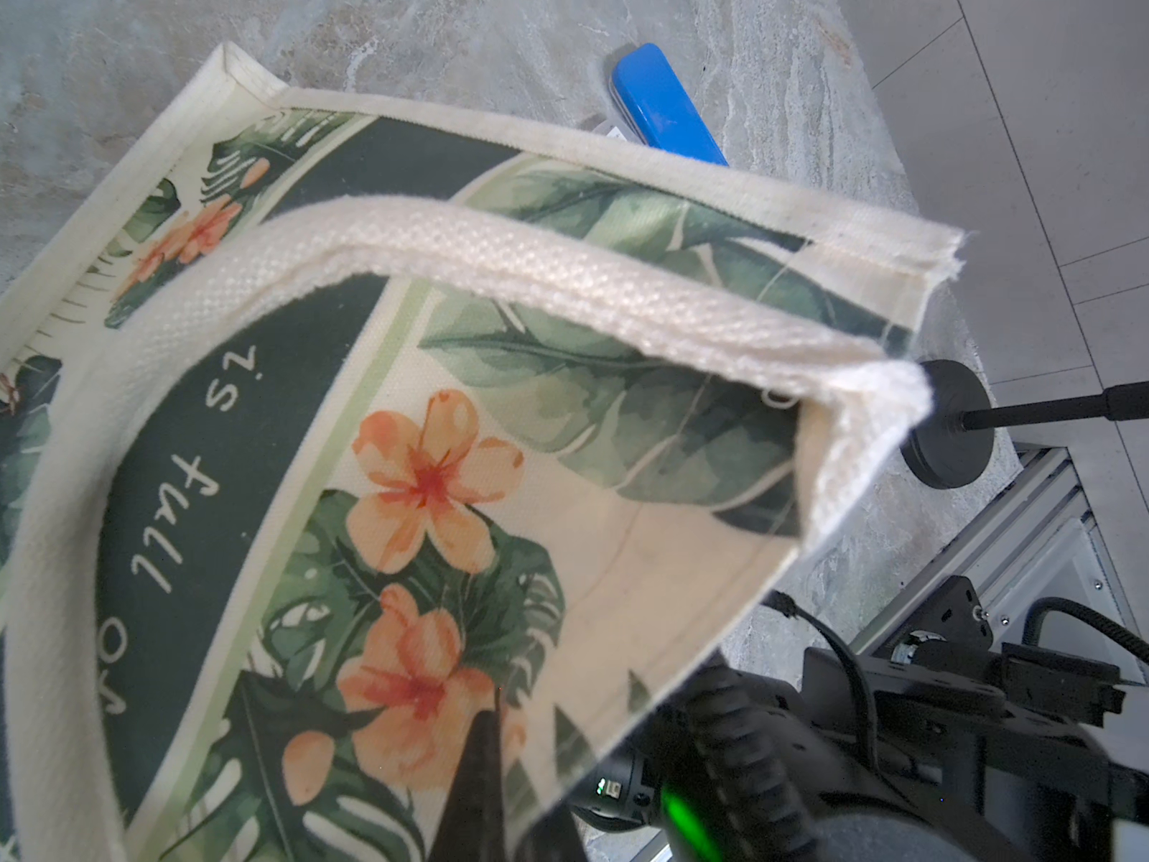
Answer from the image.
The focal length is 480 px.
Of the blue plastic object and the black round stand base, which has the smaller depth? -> the blue plastic object
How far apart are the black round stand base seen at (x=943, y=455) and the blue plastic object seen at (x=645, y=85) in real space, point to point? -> ~0.407 meters
